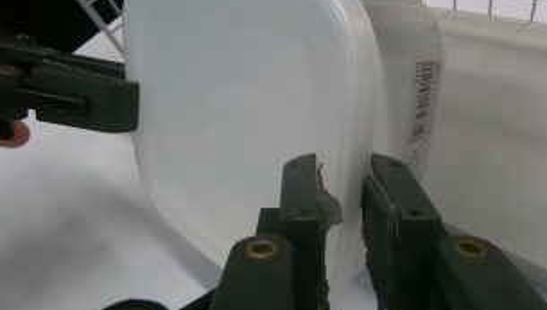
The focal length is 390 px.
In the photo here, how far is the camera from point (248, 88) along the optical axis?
5.38 inches

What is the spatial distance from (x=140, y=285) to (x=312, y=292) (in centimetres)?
19.1

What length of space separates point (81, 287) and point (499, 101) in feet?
0.891

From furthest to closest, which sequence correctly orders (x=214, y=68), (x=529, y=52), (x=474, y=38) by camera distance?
1. (x=474, y=38)
2. (x=529, y=52)
3. (x=214, y=68)

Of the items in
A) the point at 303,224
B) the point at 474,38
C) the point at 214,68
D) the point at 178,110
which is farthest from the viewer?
the point at 474,38

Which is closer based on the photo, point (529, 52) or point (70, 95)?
point (70, 95)

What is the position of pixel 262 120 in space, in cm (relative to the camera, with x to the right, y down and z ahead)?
(-0.3, -1.2, 13.4)

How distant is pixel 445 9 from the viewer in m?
0.270

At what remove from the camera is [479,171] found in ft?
0.605

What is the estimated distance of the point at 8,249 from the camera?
0.969 feet

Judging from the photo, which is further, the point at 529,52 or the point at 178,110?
the point at 529,52

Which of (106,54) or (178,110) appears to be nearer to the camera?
(178,110)

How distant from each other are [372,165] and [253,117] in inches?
2.16

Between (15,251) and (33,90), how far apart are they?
17.8 cm

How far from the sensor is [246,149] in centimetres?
15.1

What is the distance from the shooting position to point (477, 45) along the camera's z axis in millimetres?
236

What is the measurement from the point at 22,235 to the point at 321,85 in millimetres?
291

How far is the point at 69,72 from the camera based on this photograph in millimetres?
172

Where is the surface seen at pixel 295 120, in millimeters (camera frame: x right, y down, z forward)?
(7, -10, 117)

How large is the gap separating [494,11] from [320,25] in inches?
9.82

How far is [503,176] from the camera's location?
0.585 feet

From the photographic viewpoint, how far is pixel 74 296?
249 mm

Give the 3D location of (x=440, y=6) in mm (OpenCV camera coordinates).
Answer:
(132, -118, 300)
